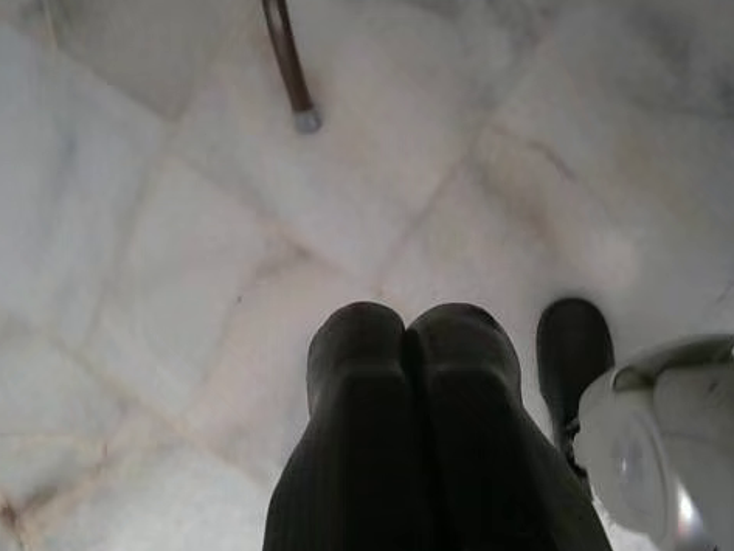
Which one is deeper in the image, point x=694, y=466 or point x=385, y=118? point x=385, y=118
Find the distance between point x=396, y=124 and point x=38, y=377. 484 millimetres
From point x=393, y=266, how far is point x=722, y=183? 317 millimetres
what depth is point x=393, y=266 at 638 millimetres
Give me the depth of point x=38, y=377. 702 millimetres
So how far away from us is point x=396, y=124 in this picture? 637 millimetres
